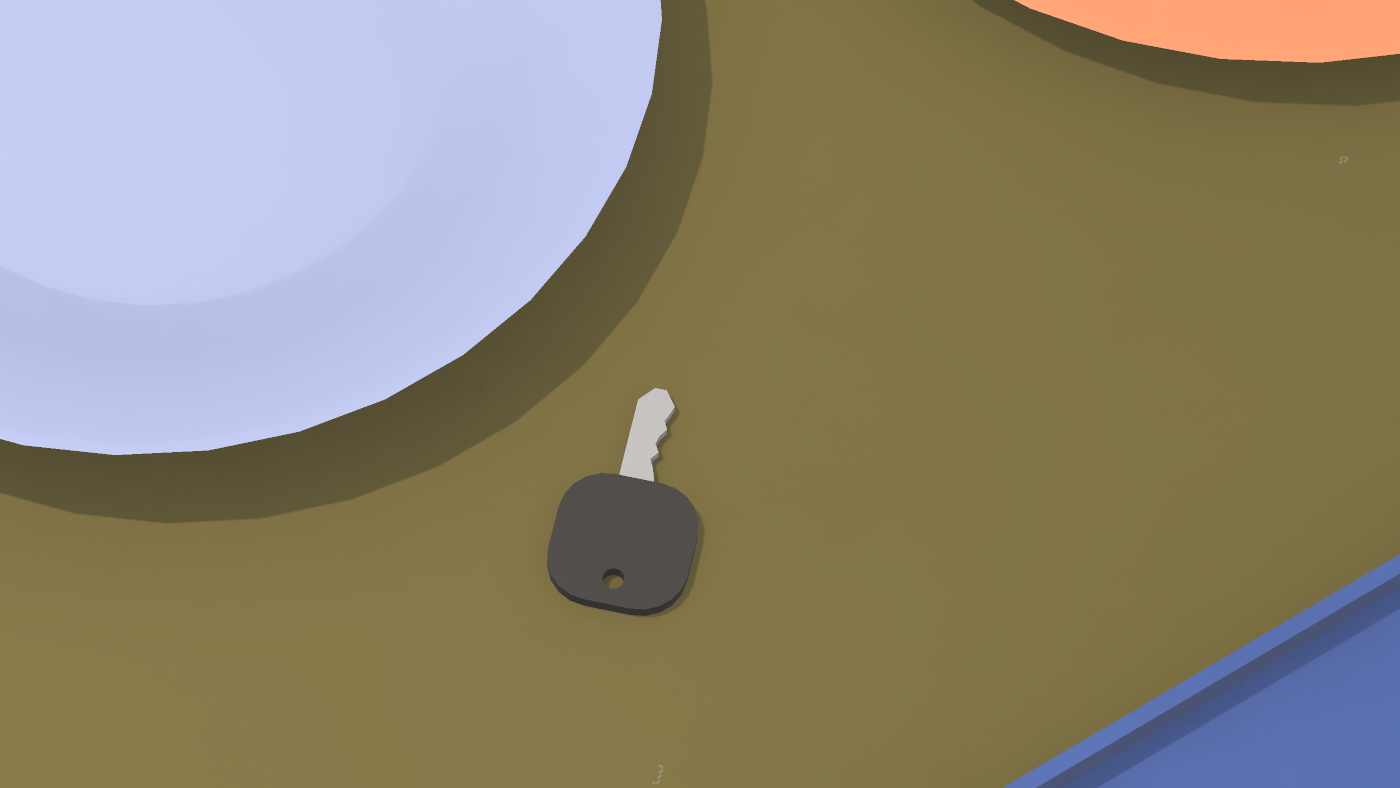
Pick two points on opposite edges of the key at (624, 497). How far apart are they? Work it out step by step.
True size ~ 2.3 cm
Edge pixels: (572, 485), (696, 515)
Apparent size = sqrt((696 - 572)**2 + (515 - 485)**2) = 128 px
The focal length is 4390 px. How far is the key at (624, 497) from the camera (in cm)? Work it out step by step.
Distance = focal length * true size / apparent size = 4390 * 2.3 / 128 = 78.9 cm
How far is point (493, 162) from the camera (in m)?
0.826
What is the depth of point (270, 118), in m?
0.837
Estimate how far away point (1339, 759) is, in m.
0.780
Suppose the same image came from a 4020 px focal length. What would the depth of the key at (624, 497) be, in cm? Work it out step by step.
Distance = focal length * true size / apparent size = 4020 * 2.3 / 128 = 72.2 cm
